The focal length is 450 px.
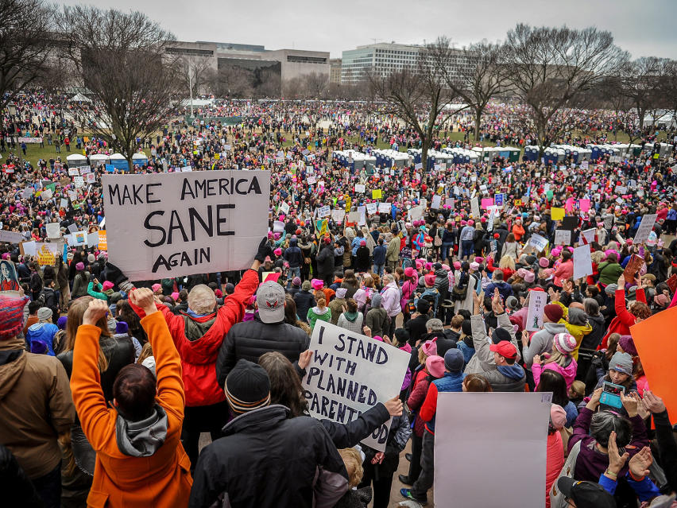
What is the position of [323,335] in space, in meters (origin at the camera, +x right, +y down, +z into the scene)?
(-0.11, 0.59, 3.26)

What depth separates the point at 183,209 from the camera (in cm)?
388

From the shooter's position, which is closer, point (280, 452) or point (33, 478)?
point (280, 452)

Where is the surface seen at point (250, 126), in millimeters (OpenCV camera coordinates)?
(-9899, -14332, 50291)

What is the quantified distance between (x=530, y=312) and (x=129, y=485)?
529 cm

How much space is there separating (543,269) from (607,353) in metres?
4.34

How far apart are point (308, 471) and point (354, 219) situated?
12.9 metres

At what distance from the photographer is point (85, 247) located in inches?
479

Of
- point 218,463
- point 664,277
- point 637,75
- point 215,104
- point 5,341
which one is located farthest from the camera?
point 215,104

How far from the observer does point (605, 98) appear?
6041 cm

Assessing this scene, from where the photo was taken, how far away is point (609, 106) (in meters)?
71.6

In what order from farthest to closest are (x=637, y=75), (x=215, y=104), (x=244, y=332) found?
(x=215, y=104), (x=637, y=75), (x=244, y=332)

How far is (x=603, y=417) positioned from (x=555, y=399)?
122 cm

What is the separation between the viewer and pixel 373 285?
8410mm

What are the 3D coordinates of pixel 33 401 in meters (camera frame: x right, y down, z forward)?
(-1.76, 0.85, 2.57)

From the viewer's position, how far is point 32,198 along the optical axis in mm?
20736

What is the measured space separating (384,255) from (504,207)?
33.4 feet

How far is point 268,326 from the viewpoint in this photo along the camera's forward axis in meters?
3.21

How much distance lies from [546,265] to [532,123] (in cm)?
3945

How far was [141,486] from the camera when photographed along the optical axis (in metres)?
2.20

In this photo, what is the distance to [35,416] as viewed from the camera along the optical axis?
260cm

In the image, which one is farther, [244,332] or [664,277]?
[664,277]

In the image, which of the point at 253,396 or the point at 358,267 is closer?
the point at 253,396
